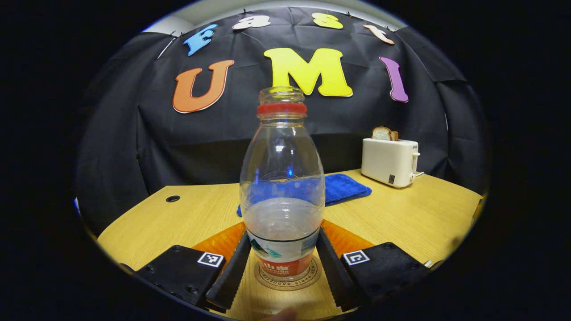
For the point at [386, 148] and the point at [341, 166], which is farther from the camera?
Between the point at [386, 148] and the point at [341, 166], the object deeper in the scene is the point at [341, 166].
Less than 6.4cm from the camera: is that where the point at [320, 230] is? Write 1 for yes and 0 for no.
0
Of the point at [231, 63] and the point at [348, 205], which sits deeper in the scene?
Between the point at [348, 205] and the point at [231, 63], the one that lies farther from the camera is the point at [231, 63].
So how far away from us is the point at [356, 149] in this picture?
The depth of the point at [356, 149] is 50.3cm.
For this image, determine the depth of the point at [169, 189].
From where the picture was taken, the point at [169, 189] is about 41.9cm away.
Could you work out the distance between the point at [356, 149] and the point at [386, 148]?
Measured in 3D, the distance from the point at [356, 149] to the point at [386, 148] is 15.8cm.
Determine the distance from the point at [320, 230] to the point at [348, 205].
Taking depth into account, the point at [320, 230] and the point at [348, 205] are 22.0cm apart.
